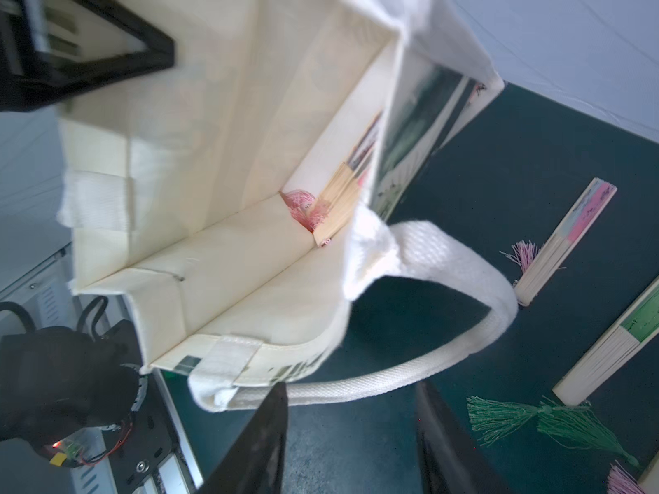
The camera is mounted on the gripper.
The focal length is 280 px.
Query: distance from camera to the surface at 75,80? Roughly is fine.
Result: 14 centimetres
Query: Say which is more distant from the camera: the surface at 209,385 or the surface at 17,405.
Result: the surface at 17,405
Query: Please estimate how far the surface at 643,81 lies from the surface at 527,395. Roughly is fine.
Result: 45 centimetres
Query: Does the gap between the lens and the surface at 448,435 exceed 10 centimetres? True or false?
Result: false
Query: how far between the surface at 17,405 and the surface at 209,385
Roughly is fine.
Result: 21 centimetres
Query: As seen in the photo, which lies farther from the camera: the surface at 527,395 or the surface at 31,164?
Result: the surface at 31,164
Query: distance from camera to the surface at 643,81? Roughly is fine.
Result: 38 centimetres
